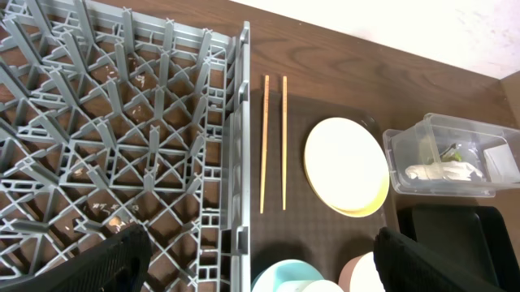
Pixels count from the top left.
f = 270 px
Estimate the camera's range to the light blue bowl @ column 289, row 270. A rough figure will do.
0.35 m
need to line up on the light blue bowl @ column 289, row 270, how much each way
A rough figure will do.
0.04 m right, 0.23 m down
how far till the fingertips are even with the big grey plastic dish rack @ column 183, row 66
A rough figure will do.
0.37 m
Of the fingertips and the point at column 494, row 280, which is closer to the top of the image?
the fingertips
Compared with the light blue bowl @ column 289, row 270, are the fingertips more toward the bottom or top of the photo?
top
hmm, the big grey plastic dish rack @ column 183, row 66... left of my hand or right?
left
